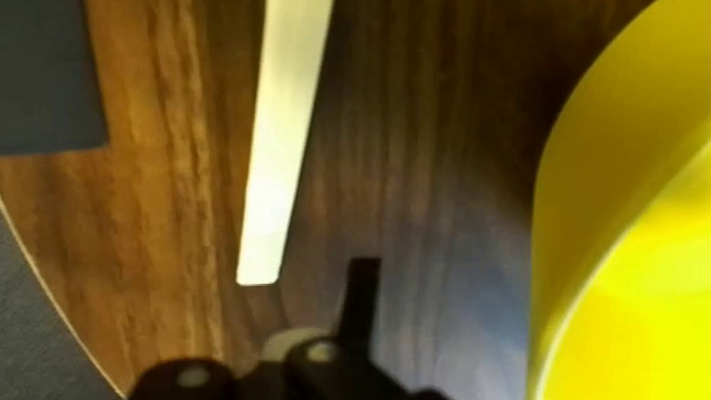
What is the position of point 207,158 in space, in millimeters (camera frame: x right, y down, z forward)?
(-33, -9, 172)

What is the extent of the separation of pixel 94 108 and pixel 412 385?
0.457ft

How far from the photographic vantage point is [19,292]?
3.418 ft

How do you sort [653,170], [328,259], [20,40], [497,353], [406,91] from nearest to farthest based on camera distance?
1. [653,170]
2. [20,40]
3. [406,91]
4. [328,259]
5. [497,353]

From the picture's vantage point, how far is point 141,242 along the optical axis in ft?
0.60

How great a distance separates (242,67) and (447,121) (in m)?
0.05

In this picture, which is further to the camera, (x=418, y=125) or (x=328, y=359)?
(x=418, y=125)

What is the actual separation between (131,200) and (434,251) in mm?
81

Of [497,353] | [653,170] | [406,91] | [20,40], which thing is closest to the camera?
[653,170]

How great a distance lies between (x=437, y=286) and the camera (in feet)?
0.71

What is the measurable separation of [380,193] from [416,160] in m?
0.01

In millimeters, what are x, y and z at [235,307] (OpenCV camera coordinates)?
(-32, 29, 204)

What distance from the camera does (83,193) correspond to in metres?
0.17

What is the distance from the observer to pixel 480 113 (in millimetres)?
180

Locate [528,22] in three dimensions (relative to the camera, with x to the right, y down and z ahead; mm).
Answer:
(40, -40, 167)

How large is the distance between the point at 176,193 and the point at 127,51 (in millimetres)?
37

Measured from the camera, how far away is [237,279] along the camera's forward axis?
196 millimetres

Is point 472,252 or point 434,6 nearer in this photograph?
point 434,6

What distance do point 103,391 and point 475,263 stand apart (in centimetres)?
112.5

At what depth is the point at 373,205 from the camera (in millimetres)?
191

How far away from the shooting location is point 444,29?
6.43 inches

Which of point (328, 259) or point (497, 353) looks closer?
point (328, 259)

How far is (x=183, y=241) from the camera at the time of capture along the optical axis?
18.5 centimetres
